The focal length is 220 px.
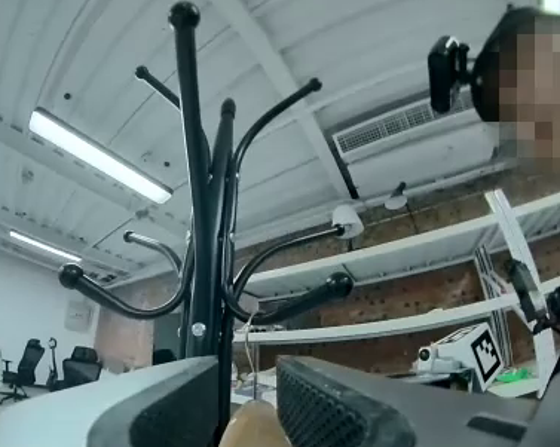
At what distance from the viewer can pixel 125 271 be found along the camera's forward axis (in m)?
3.72

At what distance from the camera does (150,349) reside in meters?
2.66

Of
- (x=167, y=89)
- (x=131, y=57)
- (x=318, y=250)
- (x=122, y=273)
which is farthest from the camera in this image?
(x=122, y=273)

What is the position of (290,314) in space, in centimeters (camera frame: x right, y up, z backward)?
(1.0, -7.7, -18.2)

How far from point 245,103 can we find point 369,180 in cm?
115.6

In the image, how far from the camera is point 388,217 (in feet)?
6.68

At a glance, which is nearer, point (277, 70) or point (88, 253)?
point (277, 70)

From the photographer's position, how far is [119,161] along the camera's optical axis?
1.38 metres

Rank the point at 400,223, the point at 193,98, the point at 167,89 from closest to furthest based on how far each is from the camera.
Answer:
the point at 193,98 < the point at 167,89 < the point at 400,223

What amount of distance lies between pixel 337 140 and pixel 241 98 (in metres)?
0.76

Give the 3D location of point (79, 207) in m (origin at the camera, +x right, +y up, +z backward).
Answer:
(-2.611, 0.295, -2.277)

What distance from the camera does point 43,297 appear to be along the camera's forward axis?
2.91 meters

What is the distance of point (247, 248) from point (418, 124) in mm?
2136

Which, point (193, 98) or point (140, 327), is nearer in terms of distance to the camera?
point (193, 98)

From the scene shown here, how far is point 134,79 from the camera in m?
1.25

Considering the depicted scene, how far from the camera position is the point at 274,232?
2.60 metres

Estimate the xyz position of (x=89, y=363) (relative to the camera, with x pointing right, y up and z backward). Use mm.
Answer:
(-2369, -1737, -1878)

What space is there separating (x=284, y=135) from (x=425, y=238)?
1300mm

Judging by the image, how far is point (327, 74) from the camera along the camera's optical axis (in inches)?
56.48

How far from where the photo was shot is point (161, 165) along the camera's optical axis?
1.94 metres

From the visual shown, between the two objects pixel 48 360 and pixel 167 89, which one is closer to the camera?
pixel 167 89

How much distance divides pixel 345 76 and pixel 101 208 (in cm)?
300.7

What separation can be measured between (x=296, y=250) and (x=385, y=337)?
1.21m
